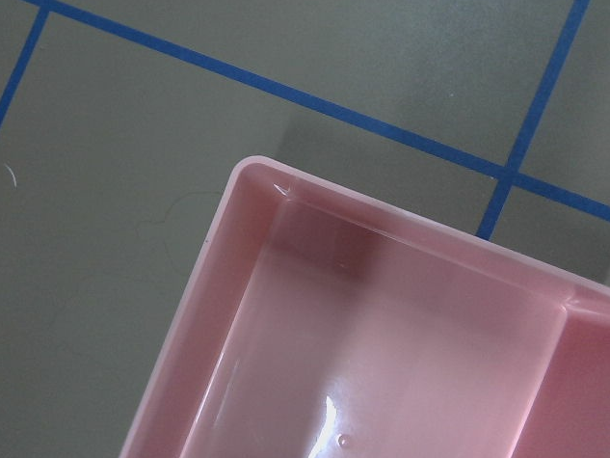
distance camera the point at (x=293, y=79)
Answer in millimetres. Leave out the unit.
347

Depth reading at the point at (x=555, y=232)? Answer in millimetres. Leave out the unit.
318

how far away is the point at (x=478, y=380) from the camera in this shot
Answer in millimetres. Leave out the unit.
319

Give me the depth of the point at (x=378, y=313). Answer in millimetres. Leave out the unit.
330

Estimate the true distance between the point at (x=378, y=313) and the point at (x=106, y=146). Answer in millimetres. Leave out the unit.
256

